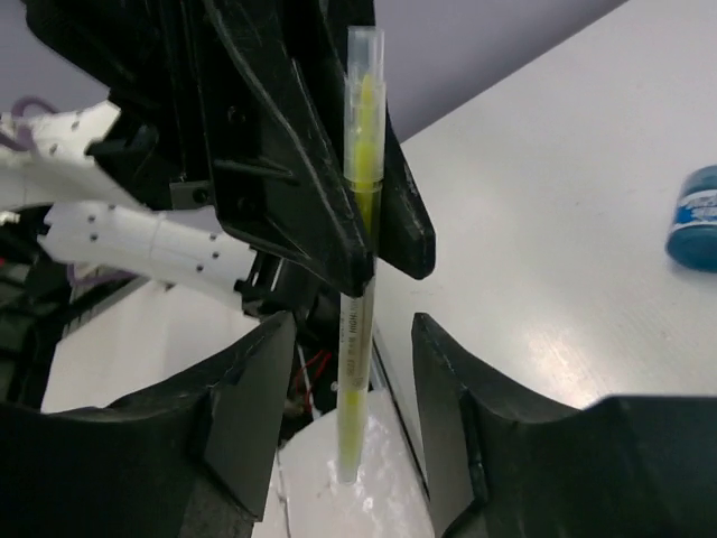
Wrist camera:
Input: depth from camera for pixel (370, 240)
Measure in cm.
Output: Maybe 11.2 centimetres.
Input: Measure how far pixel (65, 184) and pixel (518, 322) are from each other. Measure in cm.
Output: Roughly 40.5 centimetres.
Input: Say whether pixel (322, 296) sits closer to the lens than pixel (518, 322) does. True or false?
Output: false
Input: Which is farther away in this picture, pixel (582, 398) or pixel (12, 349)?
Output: Looks like pixel (12, 349).
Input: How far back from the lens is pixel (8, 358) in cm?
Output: About 228.4 centimetres.
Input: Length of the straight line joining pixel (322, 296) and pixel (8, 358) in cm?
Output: It's about 259.7 centimetres.
